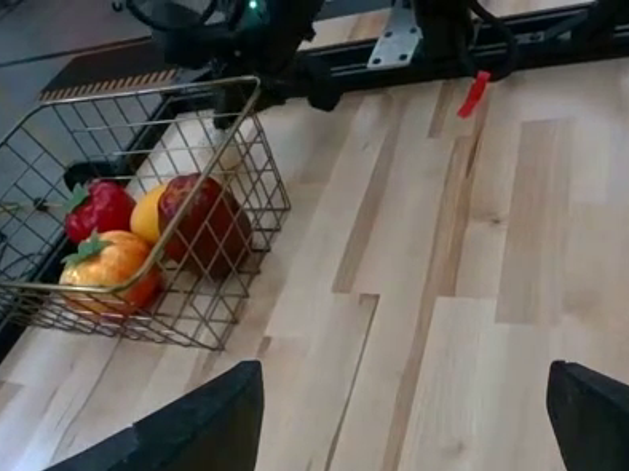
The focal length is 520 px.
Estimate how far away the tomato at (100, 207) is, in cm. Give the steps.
True size: about 6.4 cm
Edges: (65, 217), (131, 199)
Size in the image = sqrt((131 - 65)^2 + (217 - 199)^2) = 68 px
Distance = focal length * true size / size in the image = 520 * 6.4 / 68 = 48.9 cm
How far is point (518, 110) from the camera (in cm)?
47.7
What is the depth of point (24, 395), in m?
0.450
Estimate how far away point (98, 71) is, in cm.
329.2
